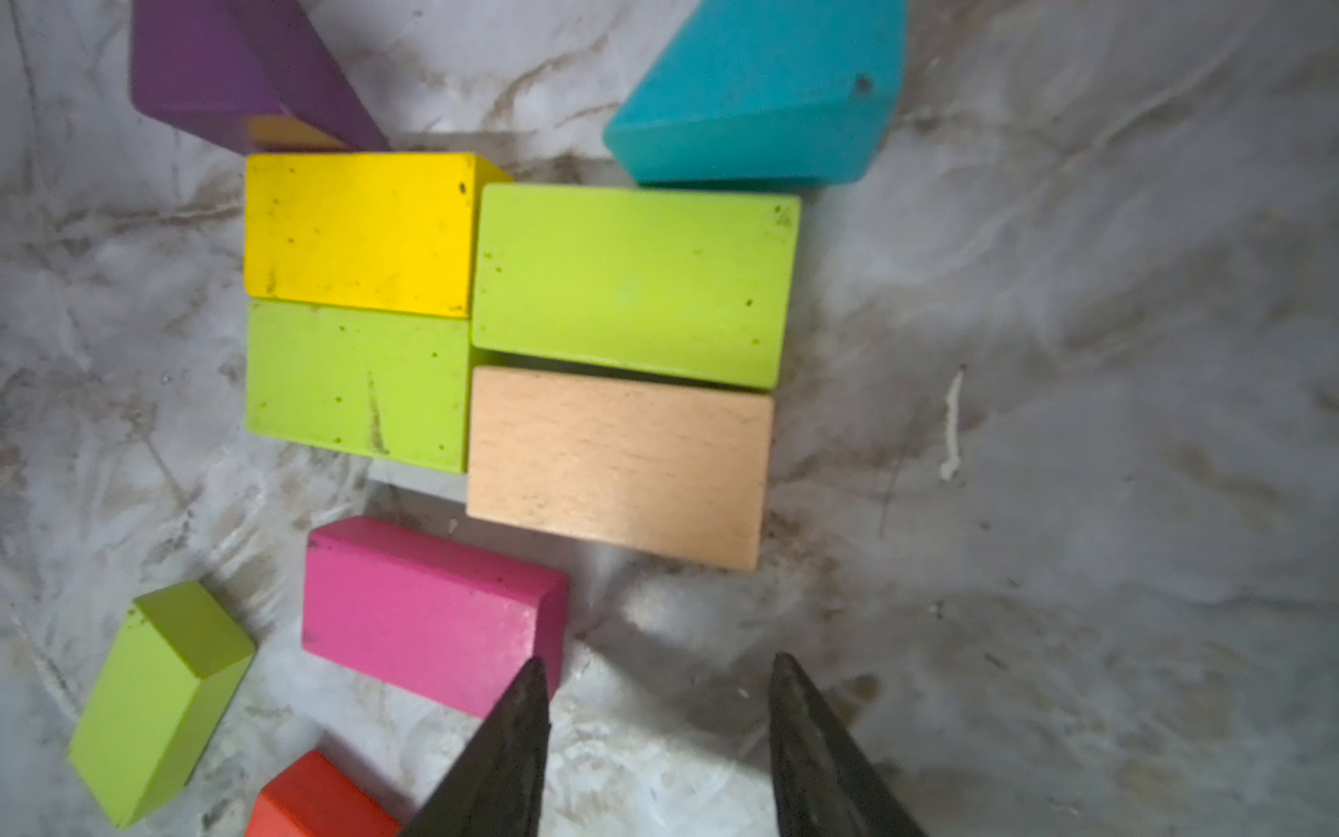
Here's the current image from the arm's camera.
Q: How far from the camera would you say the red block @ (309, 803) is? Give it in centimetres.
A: Looks like 12.0 cm.
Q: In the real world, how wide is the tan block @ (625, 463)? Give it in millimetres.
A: Best guess: 29 mm.
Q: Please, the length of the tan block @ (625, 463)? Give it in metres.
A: Roughly 0.058 m at its longest.
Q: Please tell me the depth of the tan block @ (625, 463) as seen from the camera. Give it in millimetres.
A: 87 mm.
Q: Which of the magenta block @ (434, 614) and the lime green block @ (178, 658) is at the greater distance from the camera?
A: It would be the lime green block.
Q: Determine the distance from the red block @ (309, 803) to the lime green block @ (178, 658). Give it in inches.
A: The distance is about 1.9 in.
